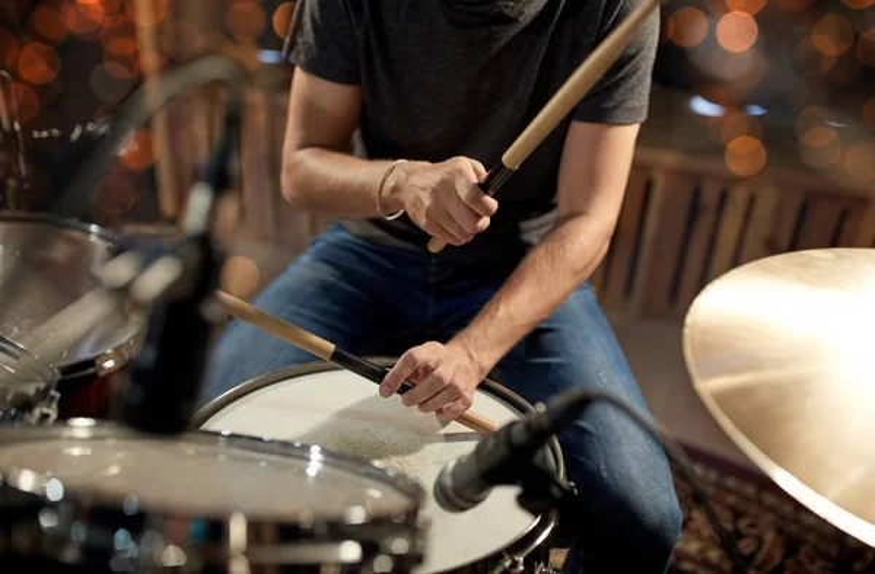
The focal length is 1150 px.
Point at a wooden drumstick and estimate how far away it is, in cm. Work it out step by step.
Pixel: (327, 350)
Edge pixels: (216, 297), (493, 429)
Span in pixels = sqrt((493 - 216)^2 + (429 - 297)^2) = 307 px
Physical span ≈ 29.4 cm
Depth = focal length * physical span / span in pixels = 1150 * 29.4 / 307 = 110.1 cm
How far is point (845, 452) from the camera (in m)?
0.977
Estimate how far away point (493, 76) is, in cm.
134.6
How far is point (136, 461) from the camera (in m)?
0.864
